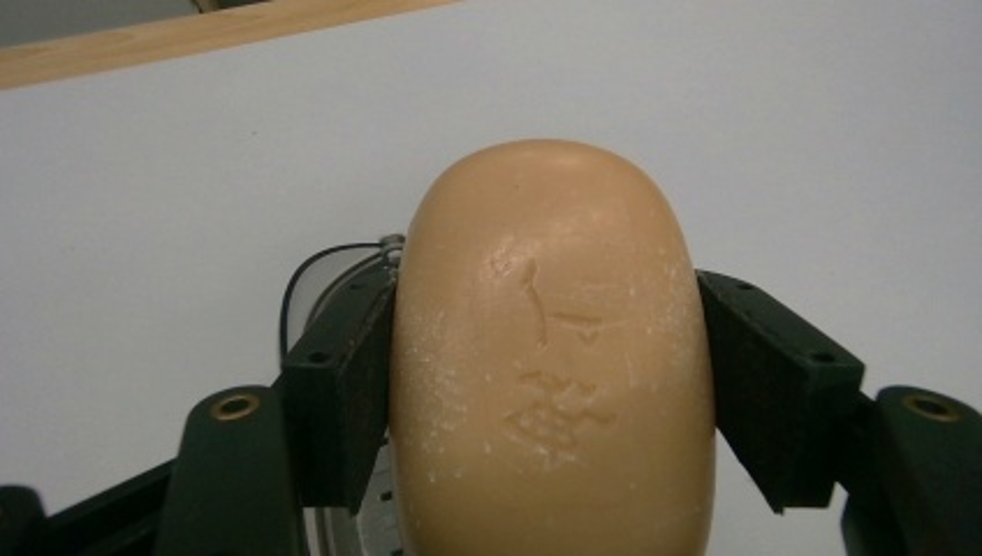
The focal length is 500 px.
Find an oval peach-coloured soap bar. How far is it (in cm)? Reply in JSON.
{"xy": [550, 397], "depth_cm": 7.3}
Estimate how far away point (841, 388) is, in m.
0.067
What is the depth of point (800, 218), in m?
0.245
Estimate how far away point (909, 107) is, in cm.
29.0
